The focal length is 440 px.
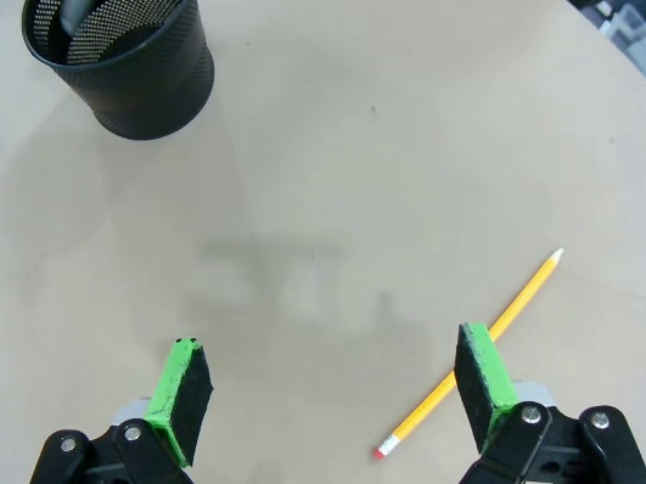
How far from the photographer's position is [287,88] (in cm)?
25.5

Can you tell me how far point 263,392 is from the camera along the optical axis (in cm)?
23.9

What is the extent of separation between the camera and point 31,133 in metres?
0.231

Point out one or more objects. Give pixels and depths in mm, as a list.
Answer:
- long orange-yellow pen (426, 405): 244 mm

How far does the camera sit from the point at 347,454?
0.242 meters

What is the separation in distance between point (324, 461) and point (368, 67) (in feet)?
0.795

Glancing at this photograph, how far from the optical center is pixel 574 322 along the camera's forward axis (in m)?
0.268

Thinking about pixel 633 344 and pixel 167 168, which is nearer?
pixel 167 168

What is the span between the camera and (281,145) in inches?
9.90

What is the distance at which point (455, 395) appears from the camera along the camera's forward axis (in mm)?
253

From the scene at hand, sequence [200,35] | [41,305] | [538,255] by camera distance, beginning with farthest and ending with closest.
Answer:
1. [538,255]
2. [41,305]
3. [200,35]

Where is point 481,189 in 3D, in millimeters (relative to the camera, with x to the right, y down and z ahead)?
(100, -33, 266)

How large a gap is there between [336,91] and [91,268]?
17.9 cm

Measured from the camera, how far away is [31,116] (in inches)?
9.13

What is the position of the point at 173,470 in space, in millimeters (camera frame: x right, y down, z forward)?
(-30, 46, 77)

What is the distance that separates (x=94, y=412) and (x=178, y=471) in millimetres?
190

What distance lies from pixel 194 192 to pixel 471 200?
16.7cm

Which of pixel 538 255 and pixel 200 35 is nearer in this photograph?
pixel 200 35
